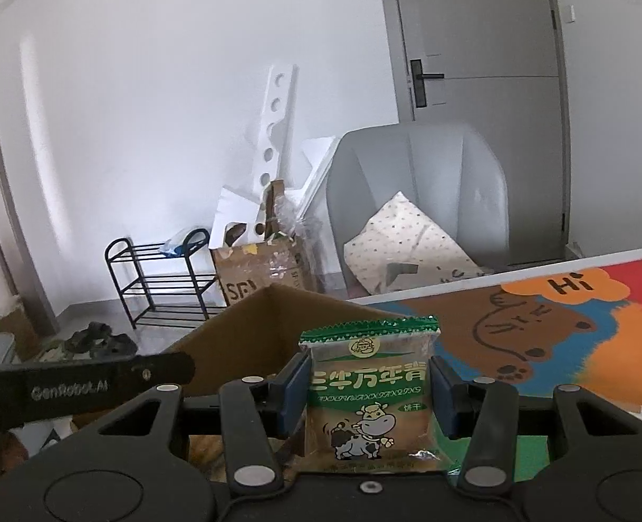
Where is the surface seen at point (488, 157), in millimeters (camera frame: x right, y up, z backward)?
(428, 272, -935)

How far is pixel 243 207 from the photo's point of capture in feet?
5.63

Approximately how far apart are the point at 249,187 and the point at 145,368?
5.960 feet

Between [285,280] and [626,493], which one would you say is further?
[285,280]

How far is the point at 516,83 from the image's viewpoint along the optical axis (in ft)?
5.33

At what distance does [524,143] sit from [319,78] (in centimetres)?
106.2

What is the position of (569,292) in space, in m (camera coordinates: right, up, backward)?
(0.302, -0.038, -0.412)

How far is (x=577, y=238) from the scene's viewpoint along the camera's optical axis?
1751 millimetres

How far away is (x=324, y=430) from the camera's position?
117mm

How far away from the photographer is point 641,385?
0.25 m

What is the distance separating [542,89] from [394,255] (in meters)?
1.40

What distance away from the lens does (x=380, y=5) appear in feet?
5.12

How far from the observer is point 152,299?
2.28 meters

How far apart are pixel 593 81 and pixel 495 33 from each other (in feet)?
1.73

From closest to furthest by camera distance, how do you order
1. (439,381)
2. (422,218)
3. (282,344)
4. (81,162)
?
(439,381)
(282,344)
(422,218)
(81,162)

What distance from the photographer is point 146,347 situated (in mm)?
1944

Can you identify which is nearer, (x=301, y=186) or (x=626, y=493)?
(x=626, y=493)

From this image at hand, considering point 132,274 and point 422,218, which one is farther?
point 132,274

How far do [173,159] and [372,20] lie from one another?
1.21 meters

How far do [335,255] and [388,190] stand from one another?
100.9 centimetres

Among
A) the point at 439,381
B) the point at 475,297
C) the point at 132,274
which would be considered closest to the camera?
the point at 439,381

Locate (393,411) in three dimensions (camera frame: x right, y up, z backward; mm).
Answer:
(22, -47, -115)

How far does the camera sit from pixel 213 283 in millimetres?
2024
